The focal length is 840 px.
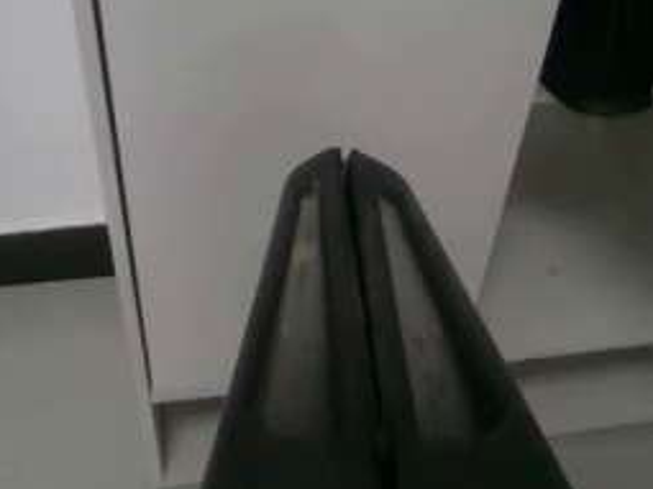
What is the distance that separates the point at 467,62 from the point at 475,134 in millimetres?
50

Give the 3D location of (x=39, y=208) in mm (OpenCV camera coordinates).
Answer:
(-265, -33, 761)

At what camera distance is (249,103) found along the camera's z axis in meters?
0.409

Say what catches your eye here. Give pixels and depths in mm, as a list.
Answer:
- black slippers (646,34): 591 mm

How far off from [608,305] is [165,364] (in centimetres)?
36.9

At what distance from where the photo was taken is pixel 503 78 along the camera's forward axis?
44.6 centimetres

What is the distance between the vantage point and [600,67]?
555 mm

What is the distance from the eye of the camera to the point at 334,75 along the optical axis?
0.412 meters

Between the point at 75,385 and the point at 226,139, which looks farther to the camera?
the point at 75,385

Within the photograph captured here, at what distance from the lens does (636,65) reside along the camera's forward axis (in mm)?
568

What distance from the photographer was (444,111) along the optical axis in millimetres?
450

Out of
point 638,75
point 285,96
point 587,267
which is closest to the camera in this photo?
point 285,96

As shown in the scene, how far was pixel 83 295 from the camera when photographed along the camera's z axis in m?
0.805

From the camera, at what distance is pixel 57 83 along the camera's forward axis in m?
0.675

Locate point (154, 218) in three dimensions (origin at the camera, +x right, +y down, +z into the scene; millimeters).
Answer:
(-92, -14, 442)

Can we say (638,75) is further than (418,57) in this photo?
Yes

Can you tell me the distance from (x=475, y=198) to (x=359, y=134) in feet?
0.329

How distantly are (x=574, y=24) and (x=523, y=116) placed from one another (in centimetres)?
15.5
